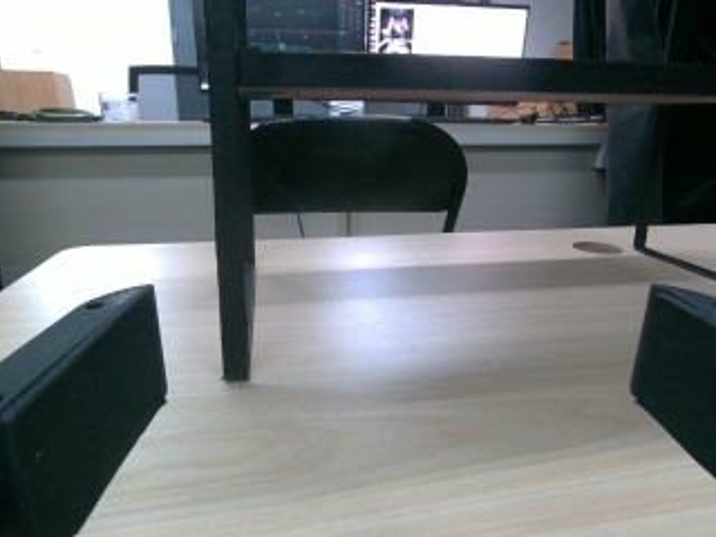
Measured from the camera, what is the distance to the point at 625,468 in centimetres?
21.0

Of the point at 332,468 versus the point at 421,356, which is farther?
the point at 421,356

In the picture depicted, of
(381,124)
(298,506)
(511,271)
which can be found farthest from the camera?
(381,124)

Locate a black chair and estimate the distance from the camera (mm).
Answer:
(356, 168), 785 mm

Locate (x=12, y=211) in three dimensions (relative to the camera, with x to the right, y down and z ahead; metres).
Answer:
(-0.990, -0.163, 1.362)

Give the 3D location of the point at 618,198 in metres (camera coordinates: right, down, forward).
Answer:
(0.751, -0.203, 1.413)

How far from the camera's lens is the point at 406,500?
19.2 centimetres

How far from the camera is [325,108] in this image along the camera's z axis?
1897mm

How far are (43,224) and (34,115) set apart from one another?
1.196 feet

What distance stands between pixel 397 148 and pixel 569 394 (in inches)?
23.18

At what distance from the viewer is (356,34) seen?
1764 millimetres

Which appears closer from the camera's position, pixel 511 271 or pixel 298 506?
pixel 298 506

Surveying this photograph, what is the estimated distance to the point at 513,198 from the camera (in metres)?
1.600

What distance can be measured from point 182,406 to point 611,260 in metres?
0.458

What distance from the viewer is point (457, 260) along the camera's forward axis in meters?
0.514

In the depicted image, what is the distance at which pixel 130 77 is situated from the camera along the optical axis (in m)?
2.072

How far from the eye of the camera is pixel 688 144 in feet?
4.461

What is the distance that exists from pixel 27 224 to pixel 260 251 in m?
1.203
